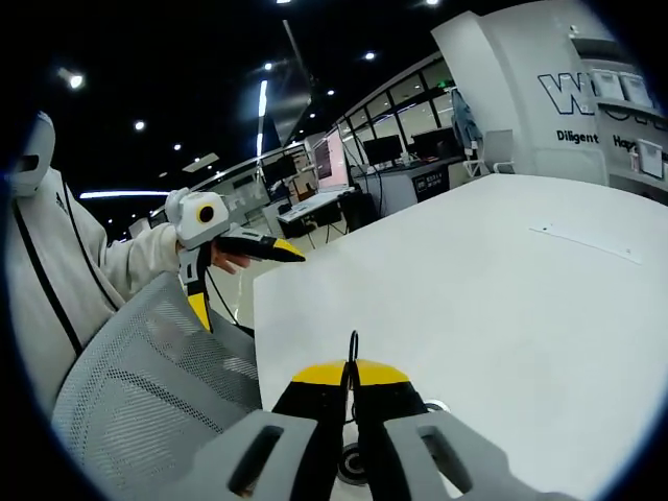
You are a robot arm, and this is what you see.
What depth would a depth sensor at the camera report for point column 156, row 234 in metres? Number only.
0.254
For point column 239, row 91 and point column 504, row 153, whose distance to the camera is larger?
point column 239, row 91
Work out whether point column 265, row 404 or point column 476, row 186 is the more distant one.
point column 476, row 186
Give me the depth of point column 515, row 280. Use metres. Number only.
0.251
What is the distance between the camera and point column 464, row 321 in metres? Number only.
0.232
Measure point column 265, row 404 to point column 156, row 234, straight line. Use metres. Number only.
0.296
